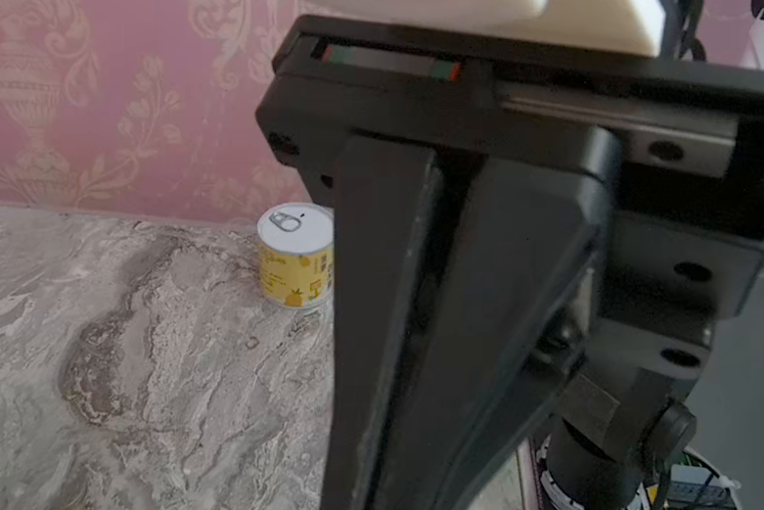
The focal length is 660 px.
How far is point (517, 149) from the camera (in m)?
0.114
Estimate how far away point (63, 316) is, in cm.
60.4
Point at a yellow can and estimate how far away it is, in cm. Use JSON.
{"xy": [298, 228], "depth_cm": 61.6}
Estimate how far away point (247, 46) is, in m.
0.683
